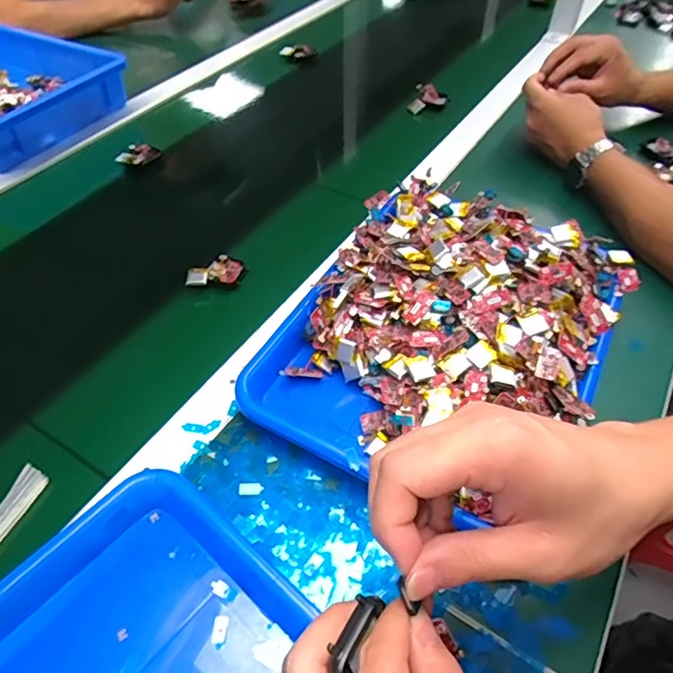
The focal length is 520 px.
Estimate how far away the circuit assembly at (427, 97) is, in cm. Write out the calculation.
Opposite edges: (409, 104), (447, 104)
Actual size ≈ 5.7 cm
Size in the image = 447 − 409 = 38 px
Depth = focal length × actual size ÷ size in the image = 520 × 5.7 ÷ 38 = 78.0 cm
